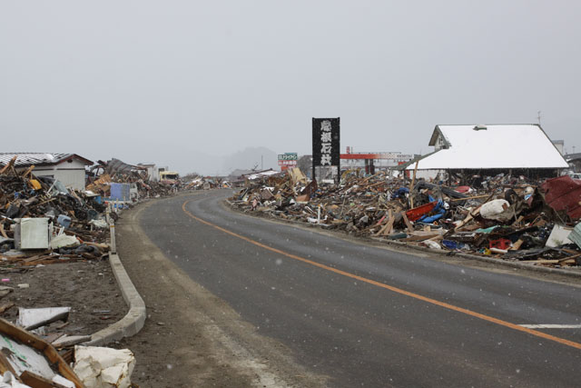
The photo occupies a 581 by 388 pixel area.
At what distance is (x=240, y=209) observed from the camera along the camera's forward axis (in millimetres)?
36031

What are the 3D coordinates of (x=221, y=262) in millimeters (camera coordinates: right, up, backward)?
(-1824, -1789, -12672)

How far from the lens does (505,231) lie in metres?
14.1

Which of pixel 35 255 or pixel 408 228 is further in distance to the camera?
pixel 408 228

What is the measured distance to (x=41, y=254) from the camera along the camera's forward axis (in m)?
12.9

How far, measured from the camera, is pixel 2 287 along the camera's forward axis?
884 centimetres

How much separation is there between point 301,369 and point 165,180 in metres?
75.9

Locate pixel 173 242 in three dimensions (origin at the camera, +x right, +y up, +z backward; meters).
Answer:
(-4.14, -1.71, -17.11)

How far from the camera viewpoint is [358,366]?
530 cm

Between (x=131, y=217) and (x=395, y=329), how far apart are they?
24.8m

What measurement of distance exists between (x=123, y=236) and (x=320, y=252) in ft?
29.1

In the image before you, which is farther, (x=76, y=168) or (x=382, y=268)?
(x=76, y=168)

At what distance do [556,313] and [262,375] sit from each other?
15.7 feet

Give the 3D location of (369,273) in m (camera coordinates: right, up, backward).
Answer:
(1.75, -1.78, -10.77)

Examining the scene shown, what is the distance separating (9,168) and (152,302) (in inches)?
663

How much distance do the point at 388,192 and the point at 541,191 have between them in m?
13.2

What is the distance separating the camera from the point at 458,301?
26.8 feet

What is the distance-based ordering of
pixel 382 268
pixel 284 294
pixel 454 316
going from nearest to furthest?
pixel 454 316 → pixel 284 294 → pixel 382 268

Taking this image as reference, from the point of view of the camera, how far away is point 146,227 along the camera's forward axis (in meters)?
22.7

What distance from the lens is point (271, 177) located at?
43719mm

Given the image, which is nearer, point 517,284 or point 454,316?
point 454,316

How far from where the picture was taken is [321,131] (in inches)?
1545

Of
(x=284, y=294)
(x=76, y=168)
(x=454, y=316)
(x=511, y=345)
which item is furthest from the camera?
(x=76, y=168)
